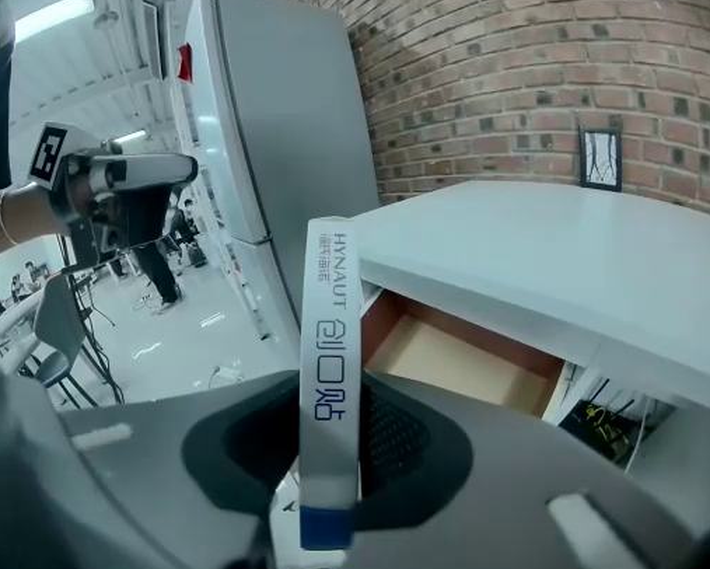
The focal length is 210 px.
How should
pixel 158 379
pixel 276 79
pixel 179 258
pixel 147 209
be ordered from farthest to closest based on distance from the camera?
pixel 179 258 > pixel 158 379 > pixel 276 79 > pixel 147 209

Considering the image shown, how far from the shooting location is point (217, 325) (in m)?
1.446

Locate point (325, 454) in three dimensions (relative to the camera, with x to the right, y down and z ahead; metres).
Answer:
(-0.011, 0.076, 0.080)

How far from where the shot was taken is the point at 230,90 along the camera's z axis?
37.2 centimetres

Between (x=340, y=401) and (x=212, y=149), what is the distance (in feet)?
2.666

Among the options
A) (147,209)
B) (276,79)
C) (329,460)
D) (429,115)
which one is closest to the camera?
(329,460)

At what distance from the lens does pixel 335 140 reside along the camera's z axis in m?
0.633

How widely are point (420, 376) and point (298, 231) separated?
1.758 feet

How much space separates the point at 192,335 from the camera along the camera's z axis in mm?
1390

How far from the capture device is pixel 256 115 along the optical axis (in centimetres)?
44.3

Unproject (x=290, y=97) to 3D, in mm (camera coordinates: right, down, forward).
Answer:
(-184, -564, 482)

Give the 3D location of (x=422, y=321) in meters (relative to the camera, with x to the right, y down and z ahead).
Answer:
(0.123, 0.068, 0.381)

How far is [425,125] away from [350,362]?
0.822 metres

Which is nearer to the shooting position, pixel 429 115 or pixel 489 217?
pixel 489 217

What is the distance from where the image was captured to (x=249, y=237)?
557 millimetres

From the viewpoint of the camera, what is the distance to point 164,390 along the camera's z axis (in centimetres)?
97.5

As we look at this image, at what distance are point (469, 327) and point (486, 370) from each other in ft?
0.229

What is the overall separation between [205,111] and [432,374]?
0.922m

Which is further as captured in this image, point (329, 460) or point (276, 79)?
point (276, 79)

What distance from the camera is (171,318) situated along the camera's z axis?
1661 millimetres

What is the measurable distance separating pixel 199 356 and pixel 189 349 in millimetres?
169

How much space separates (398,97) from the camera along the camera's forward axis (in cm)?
61.2

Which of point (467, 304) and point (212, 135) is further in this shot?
point (212, 135)
